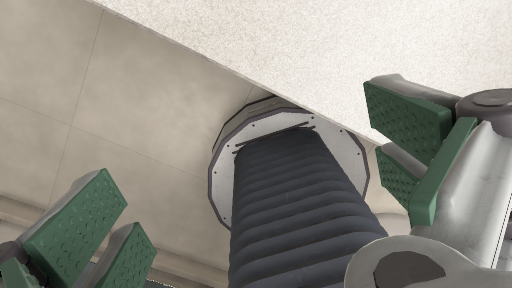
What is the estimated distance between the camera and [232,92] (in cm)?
115.5

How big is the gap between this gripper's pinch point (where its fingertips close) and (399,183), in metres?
0.061

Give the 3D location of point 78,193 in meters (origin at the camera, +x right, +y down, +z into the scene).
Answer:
(-0.065, 0.018, 0.105)

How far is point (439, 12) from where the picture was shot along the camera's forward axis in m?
0.362

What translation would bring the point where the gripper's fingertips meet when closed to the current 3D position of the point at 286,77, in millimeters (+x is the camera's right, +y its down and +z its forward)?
(44, -104, 257)

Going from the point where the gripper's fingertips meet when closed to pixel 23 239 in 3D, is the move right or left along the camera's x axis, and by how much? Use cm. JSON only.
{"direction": "left", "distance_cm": 6.7}

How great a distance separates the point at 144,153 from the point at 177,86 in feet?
1.103

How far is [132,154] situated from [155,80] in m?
0.347

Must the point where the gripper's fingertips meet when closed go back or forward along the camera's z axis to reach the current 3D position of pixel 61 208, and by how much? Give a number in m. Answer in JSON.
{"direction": "back", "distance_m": 0.031}

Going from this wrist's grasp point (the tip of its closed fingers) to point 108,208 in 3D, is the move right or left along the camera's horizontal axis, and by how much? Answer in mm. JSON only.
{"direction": "left", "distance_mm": 57}

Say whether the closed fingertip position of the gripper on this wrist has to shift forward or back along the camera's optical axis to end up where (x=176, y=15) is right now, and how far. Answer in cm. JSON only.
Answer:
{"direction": "forward", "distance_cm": 22.3}

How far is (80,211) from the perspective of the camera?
0.335 ft

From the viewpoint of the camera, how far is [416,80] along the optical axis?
1.296 ft

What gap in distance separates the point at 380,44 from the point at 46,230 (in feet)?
1.305

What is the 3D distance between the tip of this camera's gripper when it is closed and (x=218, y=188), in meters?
0.918

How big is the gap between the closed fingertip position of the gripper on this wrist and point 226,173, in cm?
88.6

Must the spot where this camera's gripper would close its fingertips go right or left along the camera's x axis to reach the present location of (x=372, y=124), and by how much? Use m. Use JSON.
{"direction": "right", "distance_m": 0.051}

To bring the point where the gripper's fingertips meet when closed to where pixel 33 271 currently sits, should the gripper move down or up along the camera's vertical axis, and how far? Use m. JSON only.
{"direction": "down", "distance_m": 0.023}

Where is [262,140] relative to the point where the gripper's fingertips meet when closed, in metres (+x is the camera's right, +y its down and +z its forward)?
(0.025, -0.026, 0.817)

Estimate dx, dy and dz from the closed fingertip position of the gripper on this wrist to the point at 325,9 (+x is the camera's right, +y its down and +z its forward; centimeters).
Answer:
(8.9, -18.1, 22.7)
